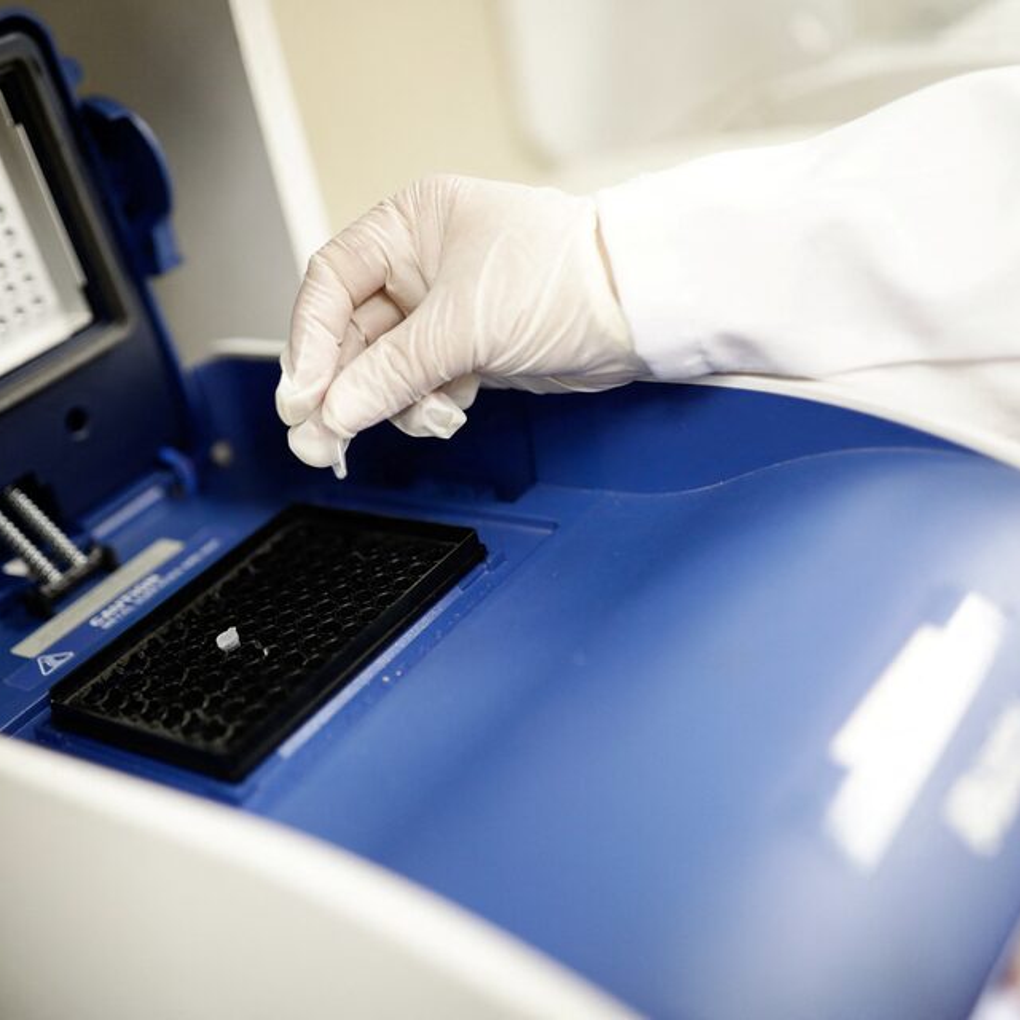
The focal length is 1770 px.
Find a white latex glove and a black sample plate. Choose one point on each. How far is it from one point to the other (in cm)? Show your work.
White latex glove: pixel (450, 311), depth ≈ 52.8 cm
Black sample plate: pixel (279, 630), depth ≈ 51.0 cm
Offset in the image plane ≈ 10.7 cm
Depth offset = 52.8 - 51.0 = 1.8 cm
Straight-line distance = sqrt(offset in the image plane^2 + depth offset^2) = sqrt(10.7^2 + 1.8^2) = 10.9 cm
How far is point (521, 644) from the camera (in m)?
0.494
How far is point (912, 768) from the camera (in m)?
0.424
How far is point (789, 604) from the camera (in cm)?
47.3
